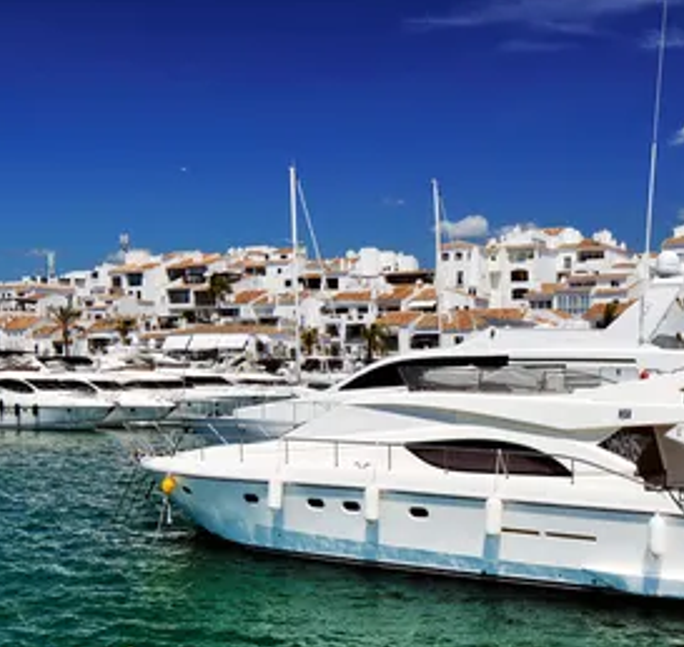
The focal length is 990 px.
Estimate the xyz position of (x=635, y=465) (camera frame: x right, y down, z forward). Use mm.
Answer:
(5374, 2619, 18175)

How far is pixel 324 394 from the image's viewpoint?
885 inches

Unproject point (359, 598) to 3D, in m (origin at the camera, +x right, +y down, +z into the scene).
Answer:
(0.30, 4.87, 17.41)

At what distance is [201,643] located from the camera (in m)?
15.1

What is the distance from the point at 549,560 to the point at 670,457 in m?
3.70

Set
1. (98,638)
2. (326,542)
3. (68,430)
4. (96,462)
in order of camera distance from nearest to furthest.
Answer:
(98,638), (326,542), (96,462), (68,430)

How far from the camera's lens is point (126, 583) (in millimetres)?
18504

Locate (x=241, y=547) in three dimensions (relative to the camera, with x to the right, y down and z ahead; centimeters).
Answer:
(-208, 465, 2030)

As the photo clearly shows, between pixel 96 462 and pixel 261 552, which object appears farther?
pixel 96 462

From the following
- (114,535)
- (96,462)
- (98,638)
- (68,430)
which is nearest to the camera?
(98,638)

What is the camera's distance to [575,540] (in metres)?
17.2

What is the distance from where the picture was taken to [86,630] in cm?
1564

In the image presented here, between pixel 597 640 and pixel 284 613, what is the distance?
5.10 meters

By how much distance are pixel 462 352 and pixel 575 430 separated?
14.4 ft

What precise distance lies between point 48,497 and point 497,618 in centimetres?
1689

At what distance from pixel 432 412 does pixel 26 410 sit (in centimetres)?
3728

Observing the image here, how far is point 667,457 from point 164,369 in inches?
1818

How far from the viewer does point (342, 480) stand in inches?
741

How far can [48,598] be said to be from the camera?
17592 millimetres

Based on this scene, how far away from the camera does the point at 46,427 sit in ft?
170

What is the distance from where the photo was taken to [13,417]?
5209cm

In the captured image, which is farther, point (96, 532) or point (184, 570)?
point (96, 532)
